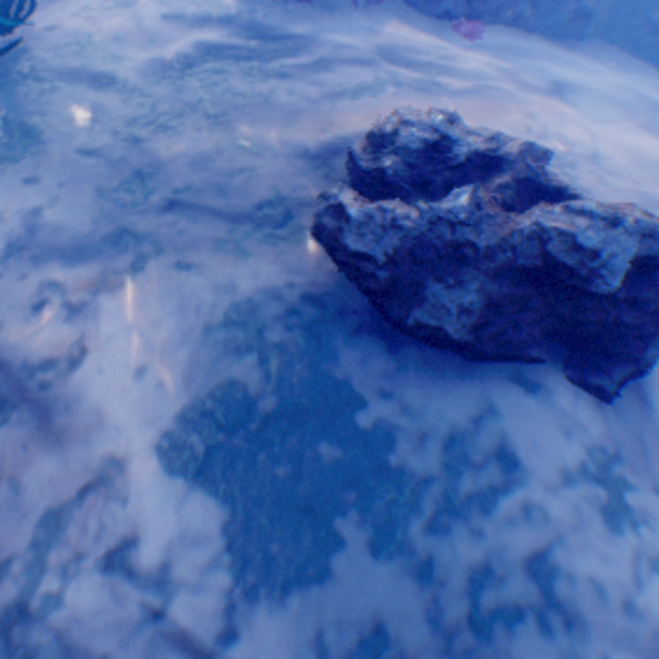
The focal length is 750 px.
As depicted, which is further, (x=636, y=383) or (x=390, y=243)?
(x=636, y=383)

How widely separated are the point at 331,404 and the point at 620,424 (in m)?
1.74

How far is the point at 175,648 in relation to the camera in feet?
13.3

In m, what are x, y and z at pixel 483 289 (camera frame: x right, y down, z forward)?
(0.81, -0.26, 4.50)

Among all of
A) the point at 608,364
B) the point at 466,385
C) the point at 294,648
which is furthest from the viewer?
the point at 608,364

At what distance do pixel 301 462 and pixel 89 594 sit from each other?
1.30 meters

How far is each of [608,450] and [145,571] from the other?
271 cm

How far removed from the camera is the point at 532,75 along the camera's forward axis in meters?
7.39

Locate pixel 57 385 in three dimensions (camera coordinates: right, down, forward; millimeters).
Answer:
(-1626, 335, 4372)

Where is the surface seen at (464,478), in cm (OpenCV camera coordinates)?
(67, 74, 455)

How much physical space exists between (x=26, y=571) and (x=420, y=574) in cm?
204

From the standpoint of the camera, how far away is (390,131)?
15.9 feet

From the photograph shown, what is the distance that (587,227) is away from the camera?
4310mm

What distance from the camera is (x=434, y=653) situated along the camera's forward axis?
429 centimetres

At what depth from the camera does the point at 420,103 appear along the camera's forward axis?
634cm

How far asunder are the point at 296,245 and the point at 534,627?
2.37 meters

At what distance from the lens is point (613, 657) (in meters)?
4.60

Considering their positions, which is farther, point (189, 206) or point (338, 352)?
point (189, 206)

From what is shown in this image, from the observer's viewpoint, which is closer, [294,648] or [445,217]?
[294,648]

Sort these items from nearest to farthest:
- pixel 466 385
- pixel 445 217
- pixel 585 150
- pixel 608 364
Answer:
pixel 445 217, pixel 466 385, pixel 608 364, pixel 585 150

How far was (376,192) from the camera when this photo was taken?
198 inches

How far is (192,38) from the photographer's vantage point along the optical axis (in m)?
6.61

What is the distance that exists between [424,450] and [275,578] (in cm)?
106
